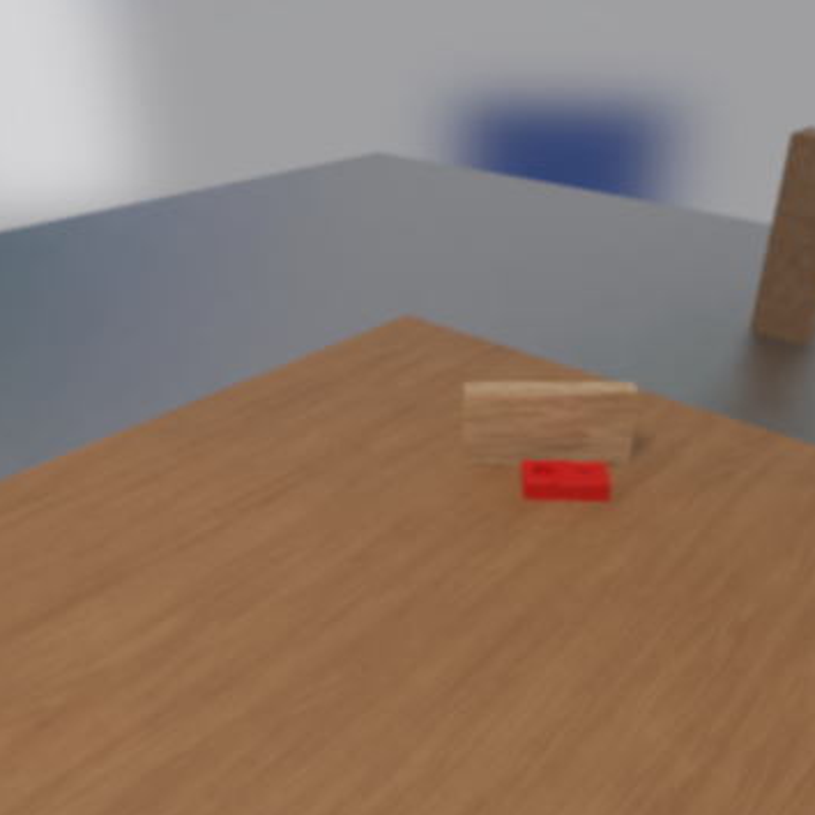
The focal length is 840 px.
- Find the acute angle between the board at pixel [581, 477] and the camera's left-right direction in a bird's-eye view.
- Around 3 deg.
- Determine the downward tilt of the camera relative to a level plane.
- Around 27 deg.
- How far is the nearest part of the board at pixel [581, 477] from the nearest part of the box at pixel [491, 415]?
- Around 19 mm.
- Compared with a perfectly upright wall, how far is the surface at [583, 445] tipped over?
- Around 0 deg.
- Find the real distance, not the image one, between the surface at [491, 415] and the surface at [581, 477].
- Around 93 mm.
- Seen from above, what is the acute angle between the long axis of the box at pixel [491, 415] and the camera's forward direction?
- Around 90 deg.
